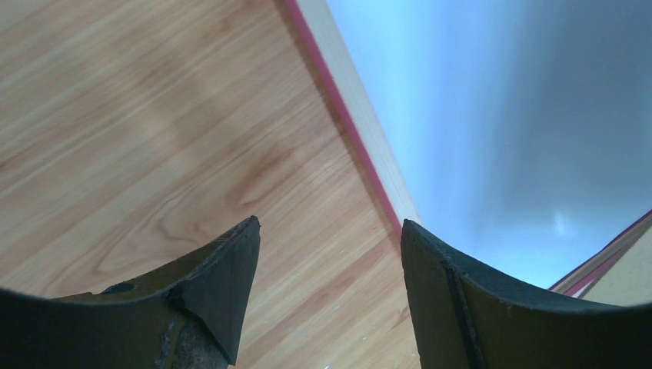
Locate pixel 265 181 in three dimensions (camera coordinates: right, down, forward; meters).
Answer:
(-0.040, -0.004, 0.199)

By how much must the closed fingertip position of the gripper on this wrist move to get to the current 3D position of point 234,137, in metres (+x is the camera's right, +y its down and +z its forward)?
(-0.053, -0.046, 0.037)

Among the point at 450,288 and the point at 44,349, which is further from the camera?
the point at 450,288

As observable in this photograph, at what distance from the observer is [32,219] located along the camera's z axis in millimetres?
166

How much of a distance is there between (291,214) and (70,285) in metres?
0.126

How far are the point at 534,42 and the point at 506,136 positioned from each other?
68 mm

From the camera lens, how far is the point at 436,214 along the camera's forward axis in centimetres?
23.6

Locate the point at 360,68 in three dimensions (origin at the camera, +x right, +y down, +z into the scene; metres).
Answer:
(0.016, -0.069, 0.192)

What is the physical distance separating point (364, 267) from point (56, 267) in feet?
0.597

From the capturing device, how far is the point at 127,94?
165 mm

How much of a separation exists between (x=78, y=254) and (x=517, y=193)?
0.979 feet

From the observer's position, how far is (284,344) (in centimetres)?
23.4

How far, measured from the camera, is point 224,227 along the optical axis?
198mm

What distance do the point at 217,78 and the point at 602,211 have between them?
0.344 metres

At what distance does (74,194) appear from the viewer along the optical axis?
0.553 feet

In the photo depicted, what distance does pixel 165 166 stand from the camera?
0.587ft

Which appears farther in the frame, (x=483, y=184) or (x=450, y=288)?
(x=483, y=184)

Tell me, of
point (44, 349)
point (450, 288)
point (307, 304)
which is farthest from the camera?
point (307, 304)

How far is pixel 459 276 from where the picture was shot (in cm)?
8.5

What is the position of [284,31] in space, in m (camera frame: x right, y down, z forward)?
(-0.026, -0.085, 0.179)

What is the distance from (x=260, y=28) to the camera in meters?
0.175

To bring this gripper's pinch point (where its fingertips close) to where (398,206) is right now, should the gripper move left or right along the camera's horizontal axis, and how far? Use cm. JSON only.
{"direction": "right", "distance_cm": 4.6}

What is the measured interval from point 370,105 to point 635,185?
0.948 ft

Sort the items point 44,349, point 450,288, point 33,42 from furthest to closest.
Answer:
point 33,42, point 450,288, point 44,349

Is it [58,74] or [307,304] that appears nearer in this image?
[58,74]

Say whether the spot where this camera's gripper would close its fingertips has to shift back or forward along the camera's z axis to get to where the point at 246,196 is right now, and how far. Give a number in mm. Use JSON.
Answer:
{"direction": "forward", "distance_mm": 48}

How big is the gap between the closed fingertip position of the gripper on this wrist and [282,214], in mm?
65
